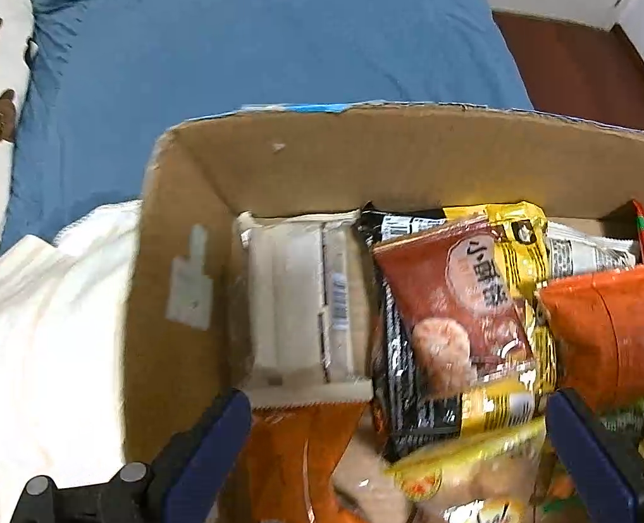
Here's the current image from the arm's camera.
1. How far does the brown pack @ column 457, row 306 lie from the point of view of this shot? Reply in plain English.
177 mm or so.
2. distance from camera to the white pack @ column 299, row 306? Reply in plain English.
Its depth is about 202 mm.
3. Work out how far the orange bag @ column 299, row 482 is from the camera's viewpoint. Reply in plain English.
169 mm.
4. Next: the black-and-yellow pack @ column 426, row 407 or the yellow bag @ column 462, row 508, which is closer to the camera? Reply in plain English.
The yellow bag is in front.
